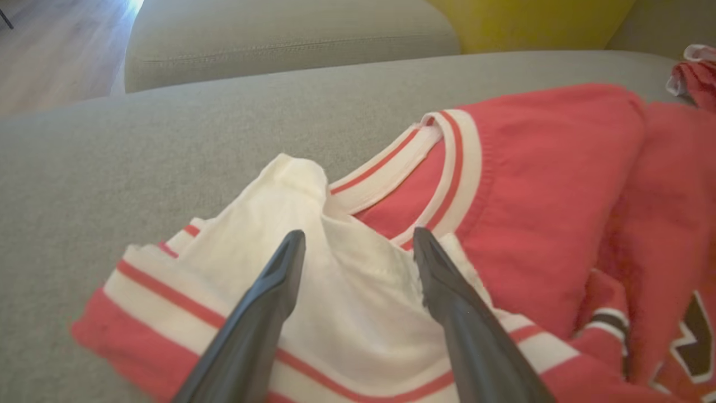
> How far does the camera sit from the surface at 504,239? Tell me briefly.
100 millimeters or so.
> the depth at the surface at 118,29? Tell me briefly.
The camera is 1215 millimeters from the surface at 118,29.
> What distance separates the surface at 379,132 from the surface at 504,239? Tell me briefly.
The distance is about 113 millimeters.
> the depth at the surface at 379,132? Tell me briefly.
I'd estimate 184 millimeters.
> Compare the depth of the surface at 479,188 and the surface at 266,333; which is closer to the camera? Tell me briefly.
The nearer one is the surface at 266,333.
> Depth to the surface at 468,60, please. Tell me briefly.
The surface at 468,60 sits about 286 millimeters away.
